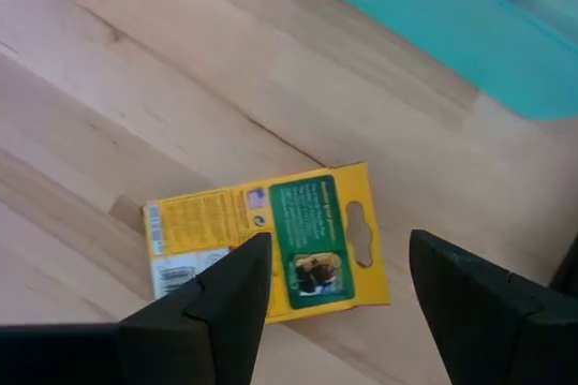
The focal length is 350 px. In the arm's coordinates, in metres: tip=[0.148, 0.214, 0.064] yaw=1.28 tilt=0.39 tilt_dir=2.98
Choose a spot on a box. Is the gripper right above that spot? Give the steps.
Box: pixel (308, 207)
Where the gripper would land: (343, 232)
Error right in the picture ≈ -0.016 m
Error up in the picture ≈ 0.013 m
Picture right, in the arm's axes = (cos(yaw), sin(yaw)) = (cos(1.28), sin(1.28)) = (0.287, 0.958)
Picture up, in the arm's axes = (-sin(yaw), cos(yaw)) = (-0.958, 0.287)
Move = error right × picture right + error up × picture up = -0.016 × (0.287, 0.958) + 0.013 × (-0.958, 0.287) = (-0.017, -0.012) m
New position = tip + move = (0.148, 0.214) + (-0.017, -0.012) = (0.131, 0.202) m
Length of the move = √((-0.017)² + (-0.012)²) = 0.021 m
Lined up (within 0.02 m)? 0.021 ≥ 0.02, so no
